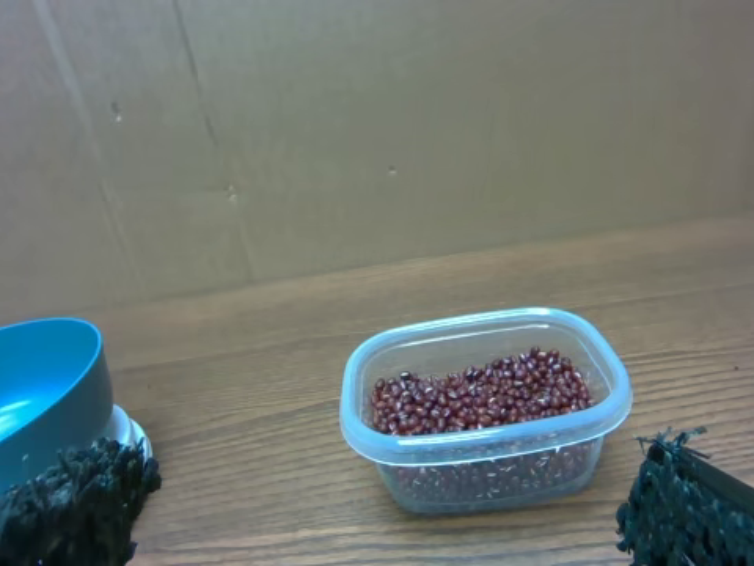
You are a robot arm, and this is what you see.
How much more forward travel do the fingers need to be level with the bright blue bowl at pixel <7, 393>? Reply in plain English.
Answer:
The bright blue bowl at pixel <7, 393> lies ahead of the gripper tips, along the gripper axis, by 23 centimeters.
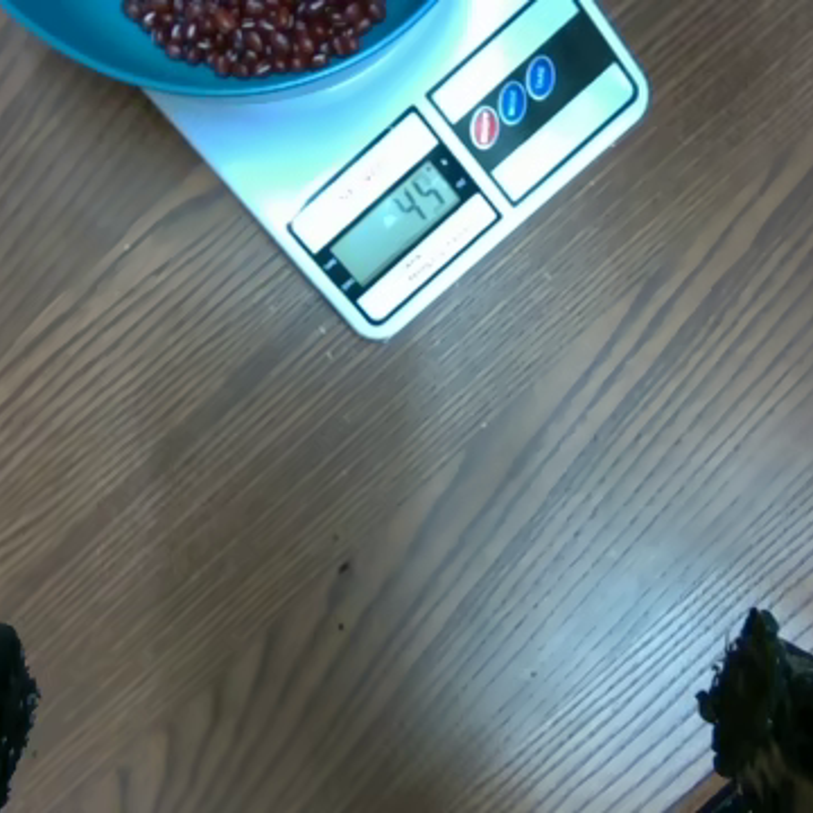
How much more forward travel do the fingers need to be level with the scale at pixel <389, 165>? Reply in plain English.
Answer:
The scale at pixel <389, 165> lies ahead of the gripper tips, along the gripper axis, by 23 centimeters.
